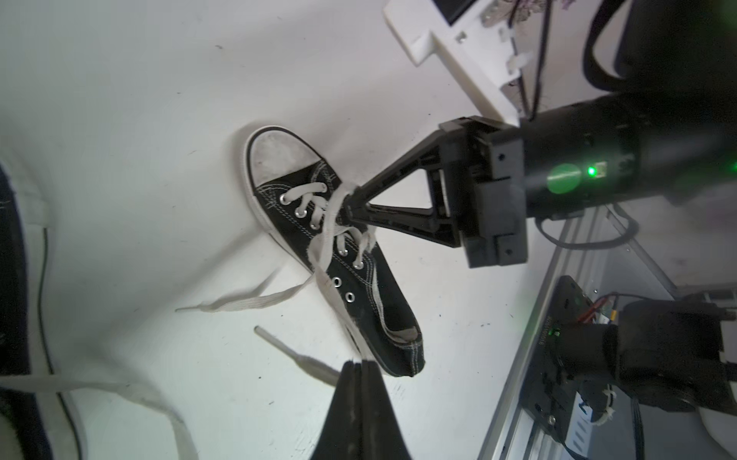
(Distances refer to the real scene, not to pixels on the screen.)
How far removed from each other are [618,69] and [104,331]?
35.0 cm

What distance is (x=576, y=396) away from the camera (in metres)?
0.33

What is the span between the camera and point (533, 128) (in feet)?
0.45

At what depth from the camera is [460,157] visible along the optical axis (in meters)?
0.14

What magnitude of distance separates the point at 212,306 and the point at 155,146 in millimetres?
143

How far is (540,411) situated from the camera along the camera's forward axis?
30.2cm

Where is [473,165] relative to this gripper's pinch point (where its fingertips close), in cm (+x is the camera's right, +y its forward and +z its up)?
(6.0, 4.5, 8.2)

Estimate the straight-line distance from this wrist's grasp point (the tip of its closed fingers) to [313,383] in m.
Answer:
0.16

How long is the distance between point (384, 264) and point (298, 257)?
82 millimetres

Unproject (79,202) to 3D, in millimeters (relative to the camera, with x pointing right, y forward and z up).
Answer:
(-220, 199, 18)

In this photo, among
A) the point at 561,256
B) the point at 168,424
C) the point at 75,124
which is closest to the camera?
the point at 168,424

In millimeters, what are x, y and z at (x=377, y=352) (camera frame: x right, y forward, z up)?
(12, 227, -104)

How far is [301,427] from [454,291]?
0.21 m

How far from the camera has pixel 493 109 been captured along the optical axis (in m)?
0.13

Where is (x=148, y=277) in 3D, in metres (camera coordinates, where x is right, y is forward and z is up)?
(-0.170, 0.204, -0.038)

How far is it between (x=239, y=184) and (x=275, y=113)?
0.294ft

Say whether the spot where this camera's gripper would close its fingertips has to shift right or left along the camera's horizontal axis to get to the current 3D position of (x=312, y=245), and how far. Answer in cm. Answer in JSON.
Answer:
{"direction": "left", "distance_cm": 4.4}

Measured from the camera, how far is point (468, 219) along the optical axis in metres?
0.15

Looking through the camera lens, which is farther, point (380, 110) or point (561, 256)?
point (561, 256)

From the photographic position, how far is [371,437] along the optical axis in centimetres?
6.0

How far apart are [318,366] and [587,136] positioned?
0.807 ft

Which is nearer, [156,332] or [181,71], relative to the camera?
[156,332]

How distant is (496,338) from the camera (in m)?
0.32

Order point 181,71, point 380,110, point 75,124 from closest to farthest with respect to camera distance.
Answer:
point 75,124, point 181,71, point 380,110

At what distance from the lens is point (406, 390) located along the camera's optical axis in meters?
0.26

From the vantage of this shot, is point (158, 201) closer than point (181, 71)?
Yes

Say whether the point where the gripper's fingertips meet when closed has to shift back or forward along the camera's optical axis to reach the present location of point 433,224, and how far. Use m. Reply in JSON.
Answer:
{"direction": "forward", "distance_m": 0.072}
